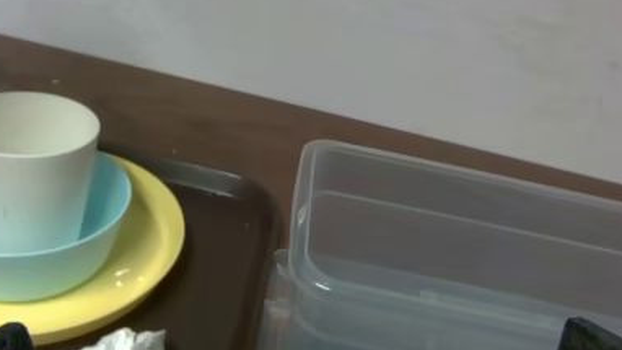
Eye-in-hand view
the surface at 46,209 camera distance (meters): 0.270
line length the surface at 48,305 to the surface at 46,209 (meters): 0.056
the surface at 280,238 camera distance (meters): 0.378
point-to-point distance the surface at 507,306–the surface at 534,10 (meters): 0.319
